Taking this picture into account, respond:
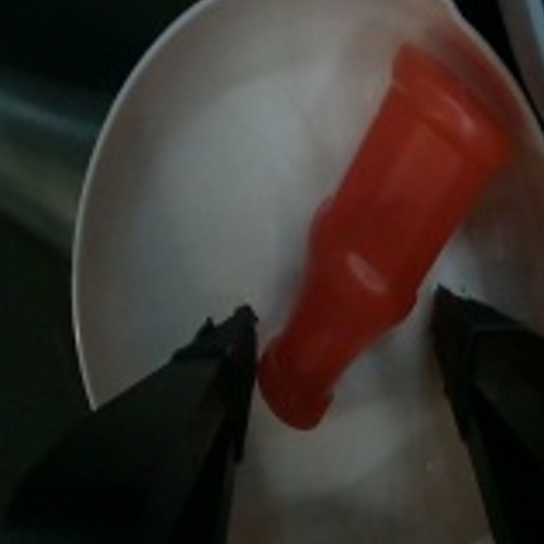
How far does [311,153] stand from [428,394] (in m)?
0.061

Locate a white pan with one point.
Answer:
(204, 166)

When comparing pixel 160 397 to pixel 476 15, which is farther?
pixel 476 15

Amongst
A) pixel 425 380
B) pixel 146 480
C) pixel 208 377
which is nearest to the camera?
pixel 146 480

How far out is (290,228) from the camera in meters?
0.148

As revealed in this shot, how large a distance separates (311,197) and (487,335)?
0.055 metres

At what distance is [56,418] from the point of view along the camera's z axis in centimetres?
18.4

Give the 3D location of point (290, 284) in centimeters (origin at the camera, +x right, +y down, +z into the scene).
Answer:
(0.5, 0.2, 15.1)

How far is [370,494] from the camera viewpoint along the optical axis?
6.10 inches

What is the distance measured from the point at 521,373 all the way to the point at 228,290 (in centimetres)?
8.2

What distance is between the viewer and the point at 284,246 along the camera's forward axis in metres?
0.149

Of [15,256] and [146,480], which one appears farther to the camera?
[15,256]

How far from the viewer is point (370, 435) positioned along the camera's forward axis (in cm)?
15.6

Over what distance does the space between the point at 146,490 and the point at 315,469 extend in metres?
0.091

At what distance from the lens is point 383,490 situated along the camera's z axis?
0.154m

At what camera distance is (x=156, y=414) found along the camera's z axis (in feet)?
0.309

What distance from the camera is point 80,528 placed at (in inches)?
2.88

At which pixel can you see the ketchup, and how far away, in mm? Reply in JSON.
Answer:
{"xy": [387, 228], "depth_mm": 124}

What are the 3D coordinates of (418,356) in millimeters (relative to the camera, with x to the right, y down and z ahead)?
(42, 18, 151)
